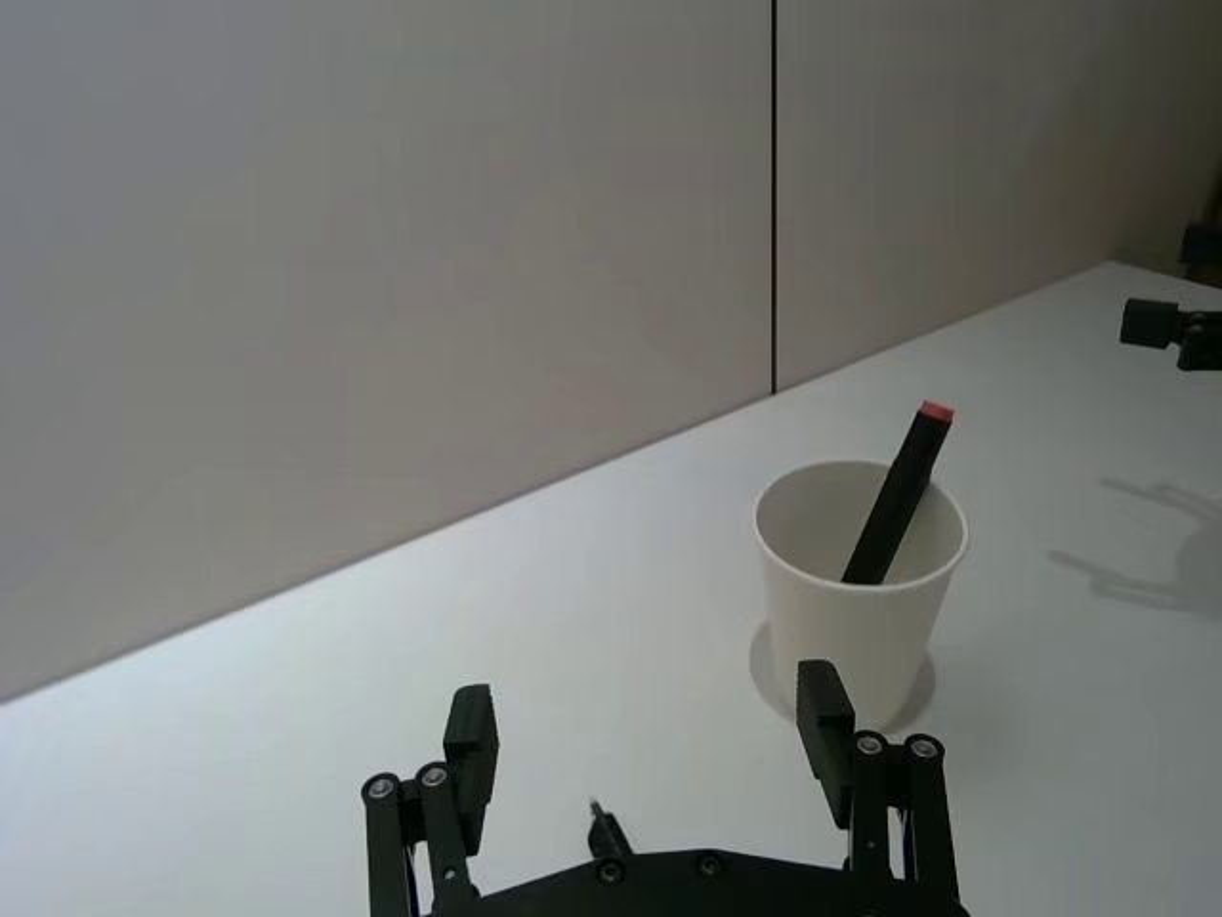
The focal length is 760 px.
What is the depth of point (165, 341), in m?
0.374
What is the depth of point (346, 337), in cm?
41.8
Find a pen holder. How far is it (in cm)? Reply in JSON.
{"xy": [871, 629], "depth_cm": 30.8}
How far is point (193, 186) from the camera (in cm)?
35.5
